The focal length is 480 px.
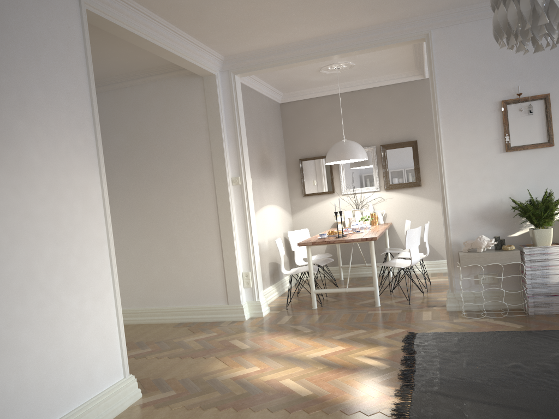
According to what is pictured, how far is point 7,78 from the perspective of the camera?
252 cm

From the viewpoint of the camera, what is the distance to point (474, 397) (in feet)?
8.92

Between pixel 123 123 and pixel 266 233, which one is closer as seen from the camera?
pixel 123 123

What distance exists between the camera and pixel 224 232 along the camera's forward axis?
203 inches

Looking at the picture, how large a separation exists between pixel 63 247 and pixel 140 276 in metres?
2.80

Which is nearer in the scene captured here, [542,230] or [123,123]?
[542,230]

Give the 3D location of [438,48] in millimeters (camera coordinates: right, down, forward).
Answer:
(1493, -1585, 4540)

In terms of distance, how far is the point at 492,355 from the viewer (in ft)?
10.9

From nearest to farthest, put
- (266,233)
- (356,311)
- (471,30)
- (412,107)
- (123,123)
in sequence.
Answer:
(471,30) → (356,311) → (123,123) → (266,233) → (412,107)

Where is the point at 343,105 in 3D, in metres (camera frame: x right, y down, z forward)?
(0.91, -1.61, 6.96)

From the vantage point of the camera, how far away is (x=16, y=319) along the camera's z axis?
2428 millimetres

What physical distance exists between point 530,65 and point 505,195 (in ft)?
3.85

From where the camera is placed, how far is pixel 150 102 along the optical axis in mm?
5337

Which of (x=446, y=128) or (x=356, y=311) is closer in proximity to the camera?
(x=446, y=128)

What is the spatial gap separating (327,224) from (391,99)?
1.99 m

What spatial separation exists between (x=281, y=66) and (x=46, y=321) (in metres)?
3.47

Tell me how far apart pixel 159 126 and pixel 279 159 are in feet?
6.88

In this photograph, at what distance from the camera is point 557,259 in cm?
412

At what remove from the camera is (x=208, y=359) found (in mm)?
3956

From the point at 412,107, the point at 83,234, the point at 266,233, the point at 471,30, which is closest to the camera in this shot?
the point at 83,234

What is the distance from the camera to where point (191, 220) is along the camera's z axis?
17.3 ft

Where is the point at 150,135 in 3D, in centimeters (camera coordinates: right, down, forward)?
(-142, -90, 536)

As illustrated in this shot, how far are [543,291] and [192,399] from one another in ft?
10.1
